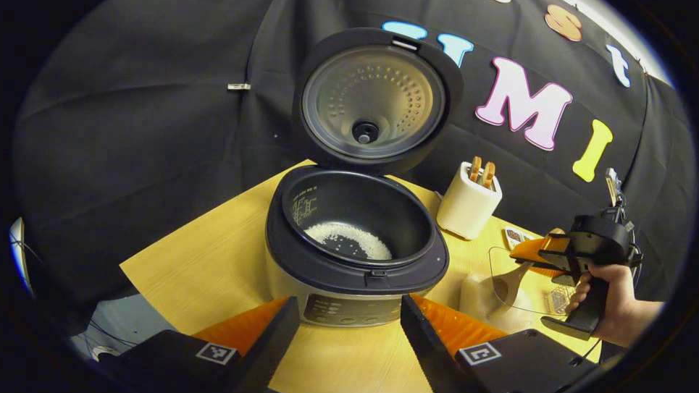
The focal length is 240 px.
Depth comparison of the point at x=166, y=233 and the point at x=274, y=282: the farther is the point at x=166, y=233.
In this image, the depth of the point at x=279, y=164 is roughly 37.5 inches.
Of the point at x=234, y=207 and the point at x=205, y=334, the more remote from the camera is the point at x=234, y=207.
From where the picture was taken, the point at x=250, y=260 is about 14.2 inches away.
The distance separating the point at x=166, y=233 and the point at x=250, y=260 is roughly 25.5 inches.
